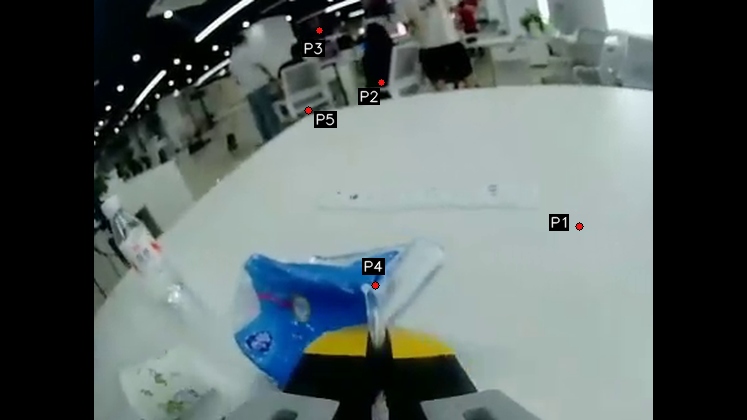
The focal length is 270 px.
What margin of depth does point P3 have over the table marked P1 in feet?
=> 8.2 ft
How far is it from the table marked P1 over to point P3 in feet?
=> 11.2 ft
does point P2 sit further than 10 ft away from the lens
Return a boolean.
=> false
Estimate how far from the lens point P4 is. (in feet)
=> 0.4 ft
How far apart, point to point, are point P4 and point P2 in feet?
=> 7.4 ft
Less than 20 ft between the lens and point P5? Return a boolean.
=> true
